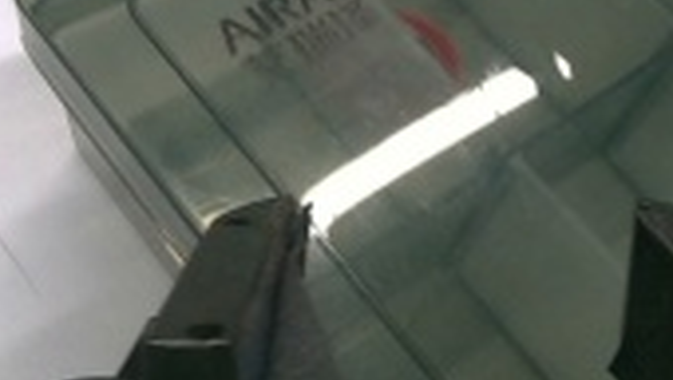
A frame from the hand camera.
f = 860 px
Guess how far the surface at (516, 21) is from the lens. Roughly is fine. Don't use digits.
Twenty centimetres.

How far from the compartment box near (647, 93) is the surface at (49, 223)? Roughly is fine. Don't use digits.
Twelve centimetres.

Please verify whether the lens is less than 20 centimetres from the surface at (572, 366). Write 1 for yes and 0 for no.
1

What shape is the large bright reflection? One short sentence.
It is a long, narrow strip.

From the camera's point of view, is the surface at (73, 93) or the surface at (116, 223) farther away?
The surface at (116, 223).

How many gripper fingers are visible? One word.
Two

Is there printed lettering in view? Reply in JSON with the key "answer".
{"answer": "yes"}

